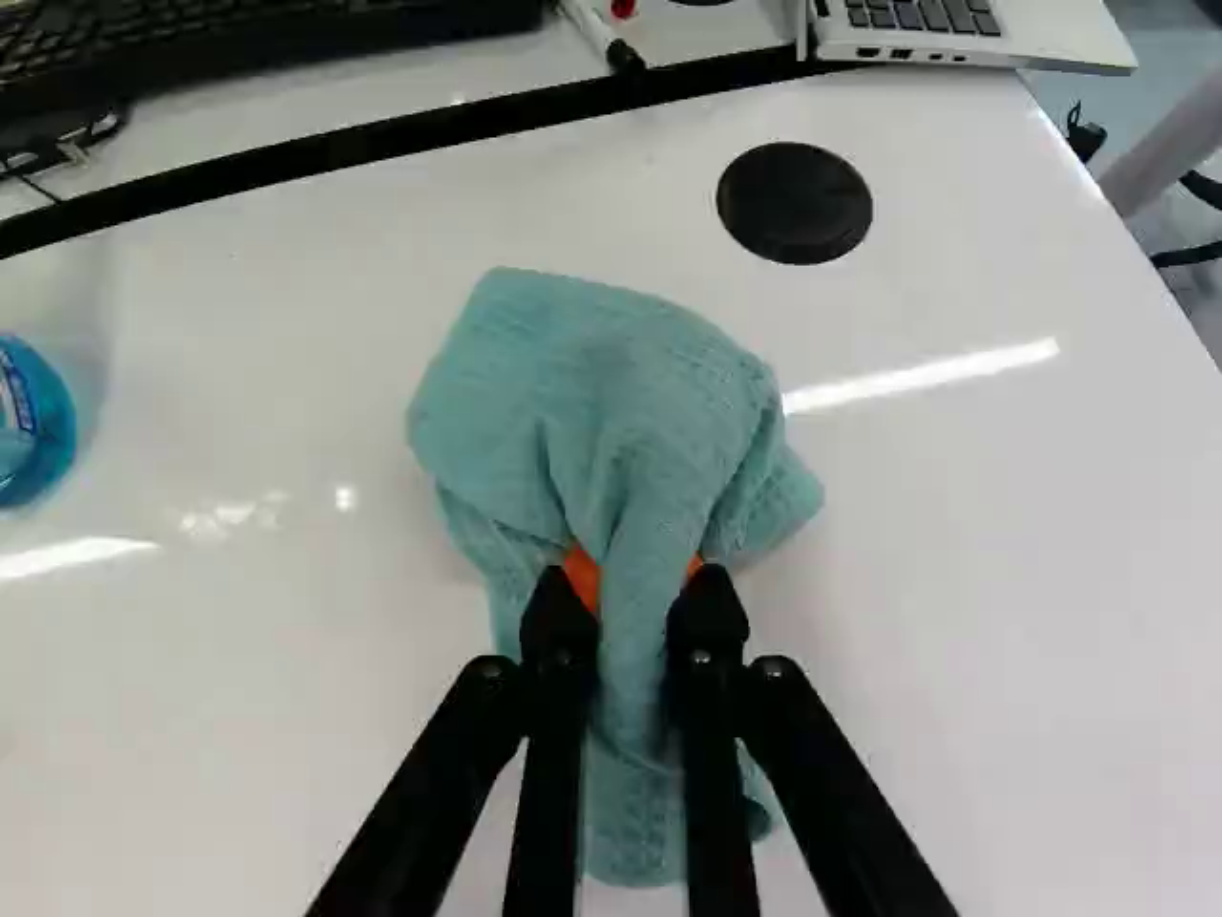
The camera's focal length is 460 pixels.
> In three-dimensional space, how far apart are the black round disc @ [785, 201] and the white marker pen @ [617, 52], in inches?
Just about 6 in.
